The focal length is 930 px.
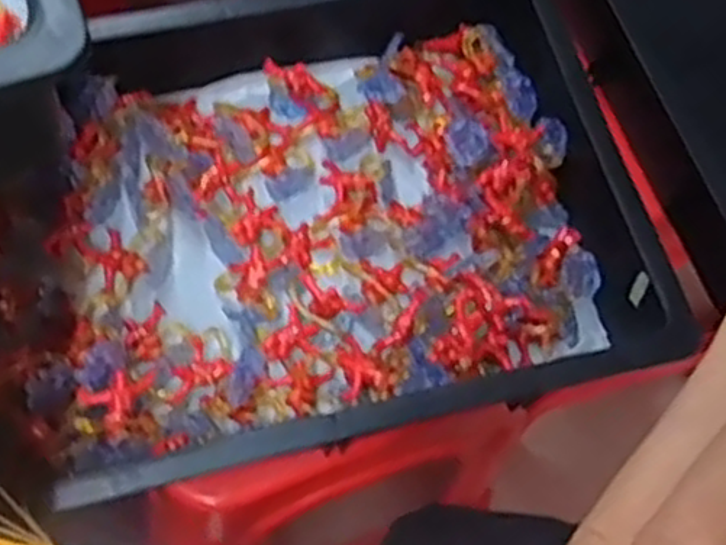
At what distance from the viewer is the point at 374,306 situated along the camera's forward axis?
63.2 centimetres

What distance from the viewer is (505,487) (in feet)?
3.638

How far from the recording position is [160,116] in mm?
661

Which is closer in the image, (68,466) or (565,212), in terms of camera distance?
(68,466)

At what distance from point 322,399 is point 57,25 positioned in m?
0.352

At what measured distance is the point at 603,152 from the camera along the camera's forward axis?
618mm

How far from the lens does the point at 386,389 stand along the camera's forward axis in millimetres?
594

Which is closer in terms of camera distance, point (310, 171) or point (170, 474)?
point (170, 474)

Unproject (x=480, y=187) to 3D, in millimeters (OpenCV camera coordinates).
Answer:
(80, -60, 649)

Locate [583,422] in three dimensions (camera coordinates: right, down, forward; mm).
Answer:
(244, 167, 1068)

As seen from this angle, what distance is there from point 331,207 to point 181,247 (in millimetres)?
109

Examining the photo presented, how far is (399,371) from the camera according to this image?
24.27 inches

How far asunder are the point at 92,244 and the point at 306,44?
231 millimetres

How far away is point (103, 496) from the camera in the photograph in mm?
507

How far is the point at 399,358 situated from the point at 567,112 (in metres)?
0.206

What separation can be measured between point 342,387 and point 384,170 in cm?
16.2

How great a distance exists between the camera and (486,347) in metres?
0.608

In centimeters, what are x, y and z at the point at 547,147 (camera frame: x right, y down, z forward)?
(12.8, -8.9, 65.9)

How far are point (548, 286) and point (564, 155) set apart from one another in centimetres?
9.2

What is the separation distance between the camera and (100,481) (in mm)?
508
